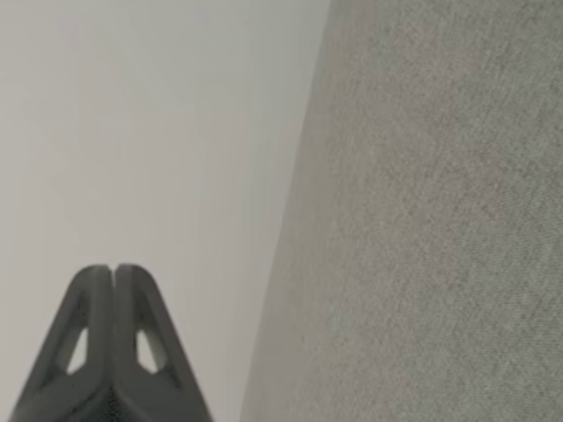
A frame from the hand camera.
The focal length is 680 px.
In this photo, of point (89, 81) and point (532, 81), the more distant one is point (89, 81).
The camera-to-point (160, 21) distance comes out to 530 millimeters.
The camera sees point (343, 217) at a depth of 346 millimeters.
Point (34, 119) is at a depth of 533 millimeters.
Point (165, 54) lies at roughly 542 millimeters from the camera.
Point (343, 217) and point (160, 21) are 268 millimeters apart.
